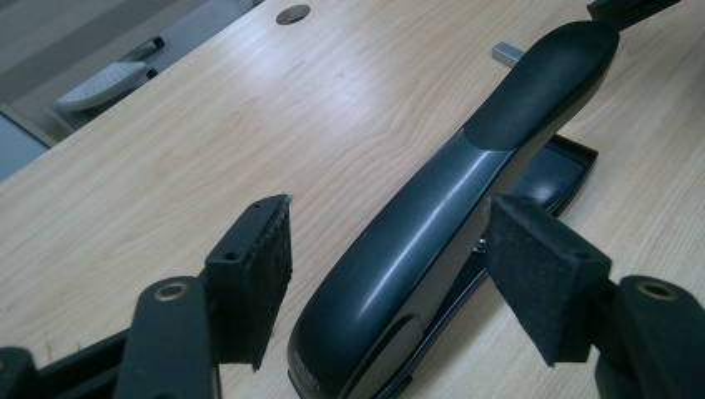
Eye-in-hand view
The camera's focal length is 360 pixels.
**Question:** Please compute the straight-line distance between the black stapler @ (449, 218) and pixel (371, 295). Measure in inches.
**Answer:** 1.8 inches

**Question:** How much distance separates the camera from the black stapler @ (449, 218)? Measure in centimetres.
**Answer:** 15.2 centimetres

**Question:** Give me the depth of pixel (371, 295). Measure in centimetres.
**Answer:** 15.2 centimetres

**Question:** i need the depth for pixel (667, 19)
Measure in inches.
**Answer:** 11.8 inches

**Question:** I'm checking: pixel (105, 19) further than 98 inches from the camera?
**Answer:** Nope

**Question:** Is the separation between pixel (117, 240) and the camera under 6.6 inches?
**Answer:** Nope

